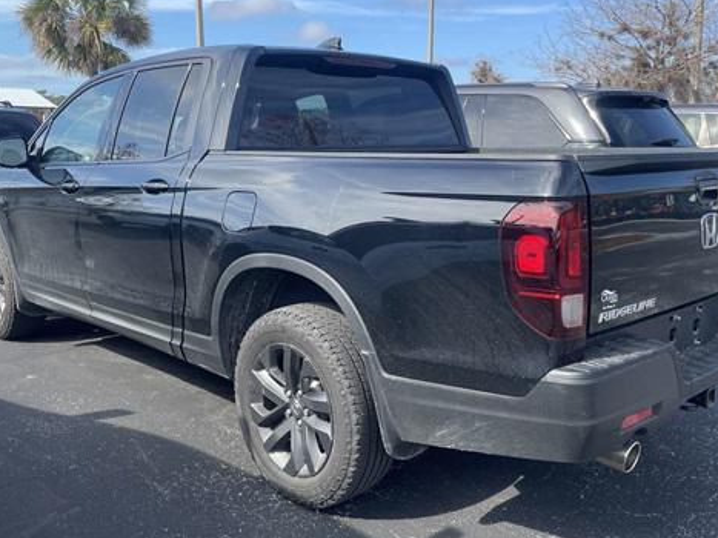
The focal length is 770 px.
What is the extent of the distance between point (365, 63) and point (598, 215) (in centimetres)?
202

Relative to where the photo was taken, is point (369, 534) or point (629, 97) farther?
point (629, 97)

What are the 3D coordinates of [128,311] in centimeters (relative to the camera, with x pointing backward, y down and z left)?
(-416, 23, 124)

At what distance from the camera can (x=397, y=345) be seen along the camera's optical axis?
2.78 metres

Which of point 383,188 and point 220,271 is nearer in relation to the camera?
point 383,188

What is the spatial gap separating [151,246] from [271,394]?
3.52ft

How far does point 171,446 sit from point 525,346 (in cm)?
209

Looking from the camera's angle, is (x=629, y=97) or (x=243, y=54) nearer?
(x=243, y=54)

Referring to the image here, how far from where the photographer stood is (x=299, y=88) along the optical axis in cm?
385

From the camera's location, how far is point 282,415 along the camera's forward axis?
332 centimetres

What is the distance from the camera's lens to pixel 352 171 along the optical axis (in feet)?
9.63

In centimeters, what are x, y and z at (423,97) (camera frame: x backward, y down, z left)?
(-439, -99, -37)

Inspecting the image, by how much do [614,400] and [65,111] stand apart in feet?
12.7

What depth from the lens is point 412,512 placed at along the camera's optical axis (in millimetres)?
3220

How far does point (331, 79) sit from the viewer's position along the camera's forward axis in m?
3.99

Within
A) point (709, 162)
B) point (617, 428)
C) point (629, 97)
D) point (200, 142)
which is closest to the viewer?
point (617, 428)

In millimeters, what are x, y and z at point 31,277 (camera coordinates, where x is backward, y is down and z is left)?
(-5071, 54, 2149)

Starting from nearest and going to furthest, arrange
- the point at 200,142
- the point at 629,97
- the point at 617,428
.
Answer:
1. the point at 617,428
2. the point at 200,142
3. the point at 629,97

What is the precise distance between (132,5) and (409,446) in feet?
69.0

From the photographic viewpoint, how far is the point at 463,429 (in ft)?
8.83

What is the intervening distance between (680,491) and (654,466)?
0.24 metres

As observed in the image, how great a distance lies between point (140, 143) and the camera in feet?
13.5

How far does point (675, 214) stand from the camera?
2797 millimetres
